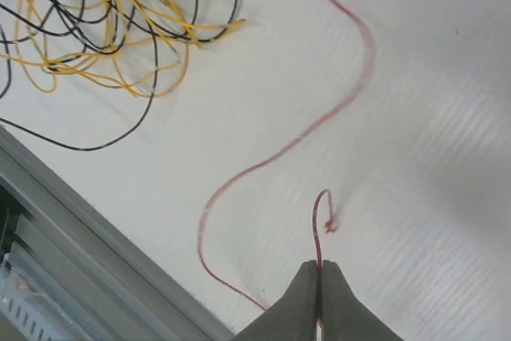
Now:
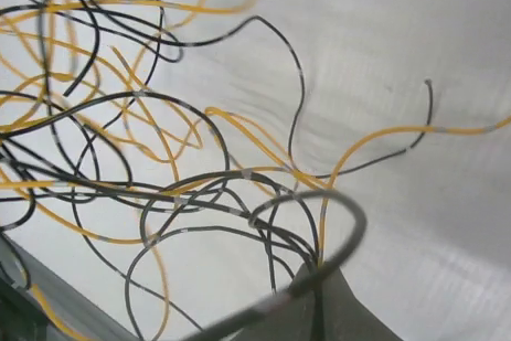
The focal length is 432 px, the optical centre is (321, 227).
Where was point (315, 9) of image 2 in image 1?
out of view
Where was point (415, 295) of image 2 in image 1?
[433, 228]
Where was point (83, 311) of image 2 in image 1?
[68, 205]
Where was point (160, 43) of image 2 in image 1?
out of view
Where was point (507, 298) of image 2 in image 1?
out of view
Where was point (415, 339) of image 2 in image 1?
[423, 269]
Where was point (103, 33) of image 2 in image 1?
out of view
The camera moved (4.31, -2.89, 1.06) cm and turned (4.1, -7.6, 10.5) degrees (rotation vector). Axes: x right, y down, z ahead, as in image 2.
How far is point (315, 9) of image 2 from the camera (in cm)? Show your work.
In image 1: out of view, so can't triangulate
Depth by eye ≈ 19.7 cm
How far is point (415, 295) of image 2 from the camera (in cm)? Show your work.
In image 1: (433, 228)
Lens distortion: small
Corrected for the turn = (433, 228) rotated by (-4.1, 7.6, -10.5) degrees = (498, 233)
Disparity in x = 498 - 415 = 83 px
Pixels from centre = 498 - 321 = 177 px
Depth = (focal length * move right - pixels from centre * move ahead) / disparity = (432 * 4.31 - 177 * 1.06) / 83 = (1861.92 - 187.62) / 83 = 1674.3 / 83 = 20.2 cm
